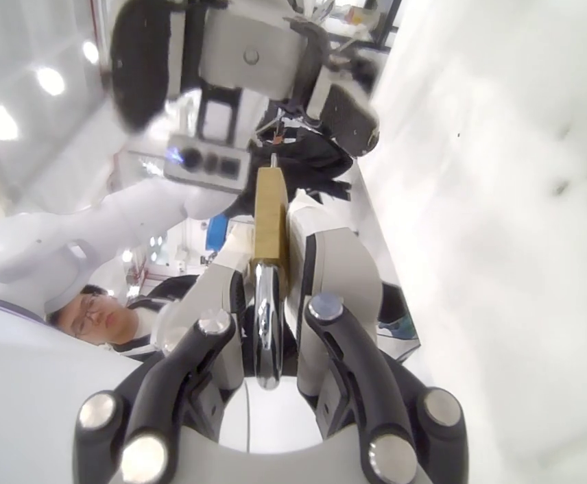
The depth gap between the spot at pixel 559,333 and the farther spot at pixel 463,297 is 81 mm.
The depth gap between the spot at pixel 564,345 and the farther spot at pixel 9,243 is 209 mm.
The depth gap between the spot at pixel 579,190 and the farther spot at pixel 452,352 is 87 mm.
The camera is separated from the spot at pixel 247,83 by 188 mm.
In the real scene, the spot at pixel 463,297 and the spot at pixel 9,243 are separated by 498 mm, point to point.
The distance of the spot at pixel 559,333 from the spot at pixel 579,190 is about 78 mm.
